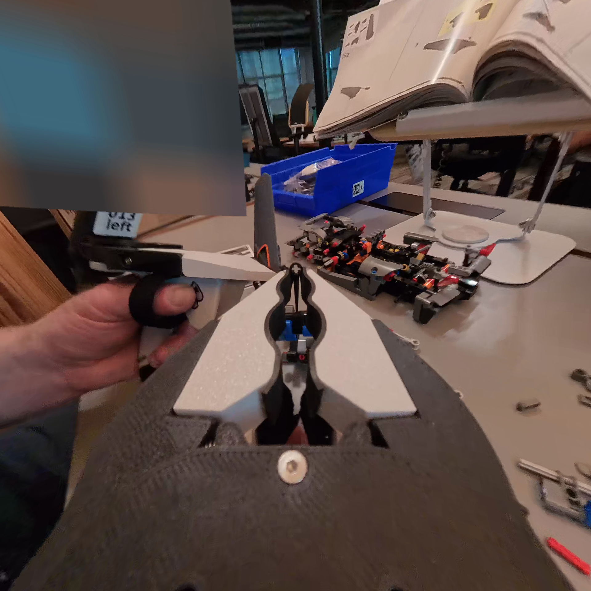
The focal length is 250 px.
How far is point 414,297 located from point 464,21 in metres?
0.31

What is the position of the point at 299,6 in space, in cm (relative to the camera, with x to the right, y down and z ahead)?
(7.4, -553.8, 475.4)

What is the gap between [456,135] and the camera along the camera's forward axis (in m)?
0.31

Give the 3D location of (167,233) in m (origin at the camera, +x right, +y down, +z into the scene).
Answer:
(-0.331, -0.161, 0.642)

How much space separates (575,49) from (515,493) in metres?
0.33

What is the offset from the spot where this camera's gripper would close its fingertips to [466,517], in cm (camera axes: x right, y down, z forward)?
(2.9, 5.3, -10.9)

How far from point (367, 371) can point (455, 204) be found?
581 mm

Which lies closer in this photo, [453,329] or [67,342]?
[67,342]

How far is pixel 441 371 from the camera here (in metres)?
0.22

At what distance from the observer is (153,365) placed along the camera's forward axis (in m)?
0.20

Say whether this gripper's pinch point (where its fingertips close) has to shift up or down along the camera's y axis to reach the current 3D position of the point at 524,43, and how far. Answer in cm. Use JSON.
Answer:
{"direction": "up", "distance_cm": 18.8}

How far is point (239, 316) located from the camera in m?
0.10

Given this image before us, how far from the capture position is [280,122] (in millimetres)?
4122

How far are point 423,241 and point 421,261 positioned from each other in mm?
27

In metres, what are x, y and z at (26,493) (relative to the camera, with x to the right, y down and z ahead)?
(-0.263, 0.193, 0.242)

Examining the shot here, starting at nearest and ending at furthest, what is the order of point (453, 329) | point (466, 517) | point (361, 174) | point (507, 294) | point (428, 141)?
point (466, 517)
point (453, 329)
point (507, 294)
point (428, 141)
point (361, 174)

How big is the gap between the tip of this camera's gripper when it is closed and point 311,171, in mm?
589

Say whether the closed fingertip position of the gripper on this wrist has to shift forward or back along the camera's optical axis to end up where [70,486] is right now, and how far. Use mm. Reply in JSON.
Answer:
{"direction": "forward", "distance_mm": 36}

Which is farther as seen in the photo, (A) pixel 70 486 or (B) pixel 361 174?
(B) pixel 361 174

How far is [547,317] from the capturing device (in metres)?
0.25

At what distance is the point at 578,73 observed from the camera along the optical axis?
19.1cm

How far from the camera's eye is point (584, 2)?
19.8 cm

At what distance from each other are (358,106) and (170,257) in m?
0.36

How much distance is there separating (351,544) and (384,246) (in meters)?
0.35

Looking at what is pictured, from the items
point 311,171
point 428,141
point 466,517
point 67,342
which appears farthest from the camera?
point 311,171

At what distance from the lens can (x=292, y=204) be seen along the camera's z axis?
0.59m

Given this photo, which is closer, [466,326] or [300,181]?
[466,326]
